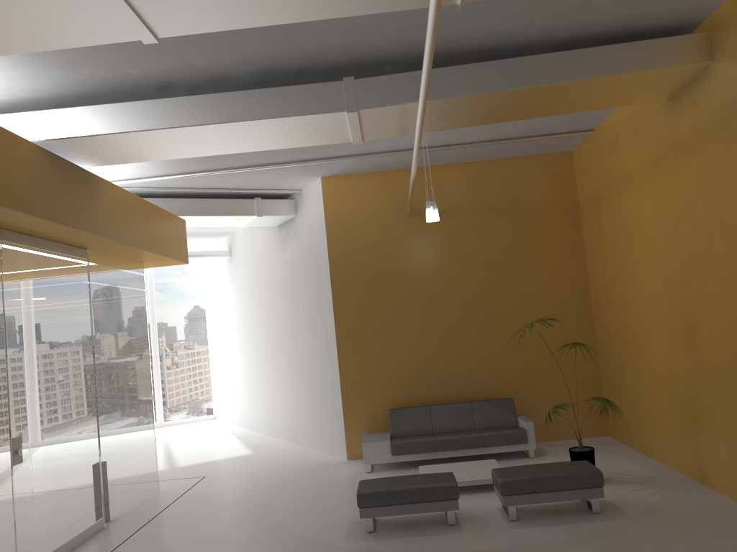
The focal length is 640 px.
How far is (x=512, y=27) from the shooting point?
5.59 metres

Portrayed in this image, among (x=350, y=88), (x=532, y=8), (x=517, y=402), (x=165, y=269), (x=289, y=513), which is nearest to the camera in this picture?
(x=532, y=8)

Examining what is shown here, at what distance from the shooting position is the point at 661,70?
19.0 ft

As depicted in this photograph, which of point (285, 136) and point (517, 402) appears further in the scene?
point (517, 402)

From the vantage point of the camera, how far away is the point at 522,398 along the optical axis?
32.5 ft

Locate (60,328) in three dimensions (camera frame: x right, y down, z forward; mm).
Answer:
(-3342, 573, 6917)

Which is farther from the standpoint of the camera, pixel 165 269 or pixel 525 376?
pixel 165 269

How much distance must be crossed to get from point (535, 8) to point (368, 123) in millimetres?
1855

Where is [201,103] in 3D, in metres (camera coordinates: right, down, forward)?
(-1.56, -1.61, 5.93)

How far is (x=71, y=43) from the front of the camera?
429cm

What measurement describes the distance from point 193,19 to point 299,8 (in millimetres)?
693

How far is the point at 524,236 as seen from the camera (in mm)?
10090

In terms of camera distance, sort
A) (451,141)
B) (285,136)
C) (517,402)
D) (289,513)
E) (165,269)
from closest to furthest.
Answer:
(285,136), (289,513), (451,141), (517,402), (165,269)

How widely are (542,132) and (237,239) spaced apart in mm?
7856

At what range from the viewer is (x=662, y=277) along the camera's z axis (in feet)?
23.9

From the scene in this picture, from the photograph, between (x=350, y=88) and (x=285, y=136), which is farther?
(x=285, y=136)

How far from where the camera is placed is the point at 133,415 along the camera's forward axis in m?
8.55

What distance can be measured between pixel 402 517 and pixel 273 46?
15.8ft

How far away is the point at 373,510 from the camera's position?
20.6 ft

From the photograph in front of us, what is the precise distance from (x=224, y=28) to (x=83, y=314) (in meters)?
4.49

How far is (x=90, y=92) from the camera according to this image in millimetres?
6083

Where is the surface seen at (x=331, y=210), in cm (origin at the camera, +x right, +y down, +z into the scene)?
(-59, -105, 1024)

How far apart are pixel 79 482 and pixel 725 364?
22.3ft
